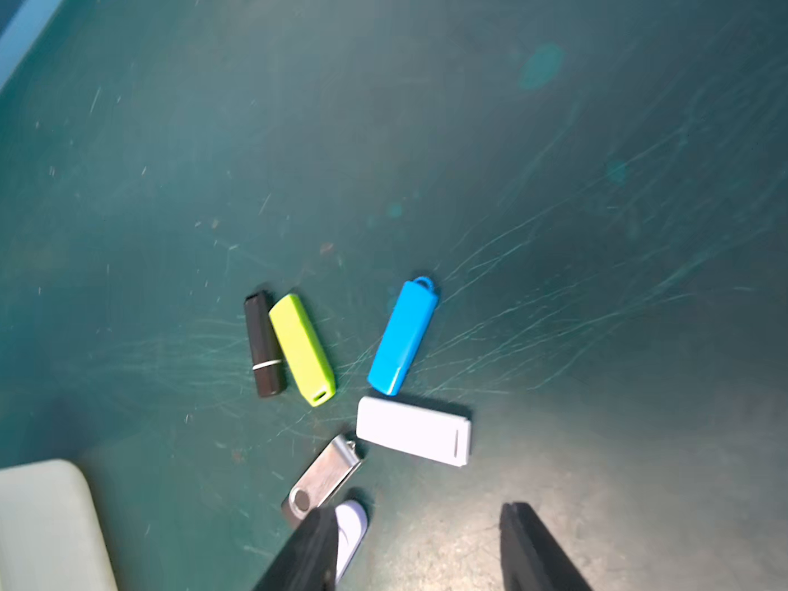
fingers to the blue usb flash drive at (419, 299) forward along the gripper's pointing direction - 4.0 in
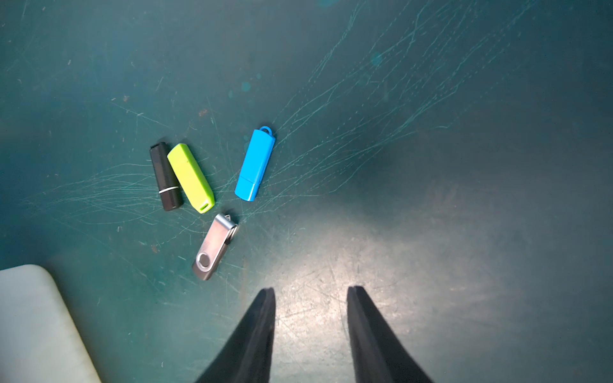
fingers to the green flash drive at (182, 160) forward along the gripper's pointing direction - 4.4 in
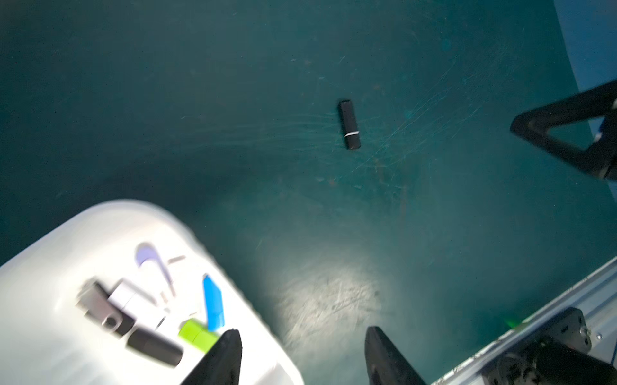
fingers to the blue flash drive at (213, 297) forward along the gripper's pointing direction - 3.9 in
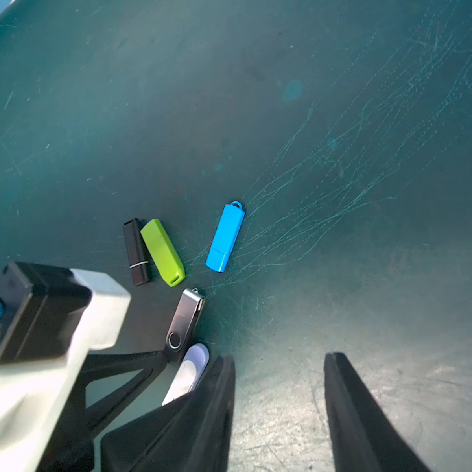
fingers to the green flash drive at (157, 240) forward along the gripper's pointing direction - 5.7 in
